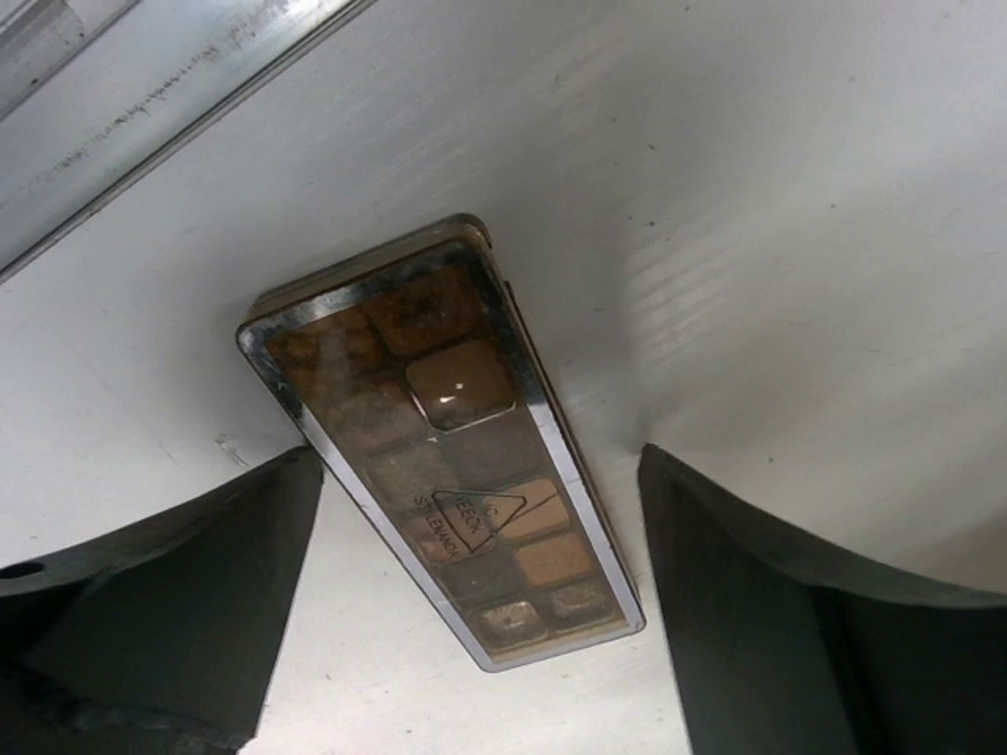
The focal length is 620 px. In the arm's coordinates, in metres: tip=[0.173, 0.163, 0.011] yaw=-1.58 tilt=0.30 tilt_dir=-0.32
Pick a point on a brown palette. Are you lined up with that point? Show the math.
Brown palette: at (449, 433)
Spot straight below the gripper: (477, 455)
Offset right in the image ≈ -0.006 m
Offset up in the image ≈ 0.011 m
Image right, in the arm's axes = (cos(yaw), sin(yaw)) = (cos(-1.58), sin(-1.58)) = (-0.009, -1.000)
Image up, in the arm's axes = (-sin(yaw), cos(yaw)) = (1.000, -0.009)
Move = offset right * image right + offset up * image up = -0.006 * (-0.009, -1.000) + 0.011 * (1.000, -0.009) = (0.011, 0.006) m
New position = tip + move = (0.173, 0.163) + (0.011, 0.006) = (0.184, 0.169) m
Distance to move = sqrt(0.011^2 + 0.006^2) = 0.013 m
Lined up (within 0.02 m)? 0.013 < 0.02, so yes
